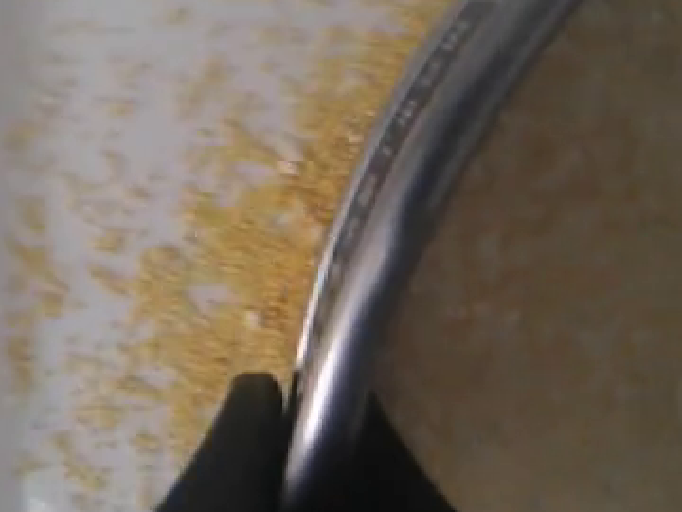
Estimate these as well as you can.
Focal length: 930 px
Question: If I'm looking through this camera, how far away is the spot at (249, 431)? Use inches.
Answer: 3.9 inches.

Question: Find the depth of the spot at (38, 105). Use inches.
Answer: 7.0 inches.

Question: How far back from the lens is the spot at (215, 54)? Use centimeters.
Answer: 18.0 centimeters.

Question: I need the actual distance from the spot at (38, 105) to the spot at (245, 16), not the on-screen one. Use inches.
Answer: 1.7 inches.

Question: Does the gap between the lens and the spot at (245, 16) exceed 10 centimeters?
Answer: Yes.

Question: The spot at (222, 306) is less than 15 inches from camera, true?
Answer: Yes.

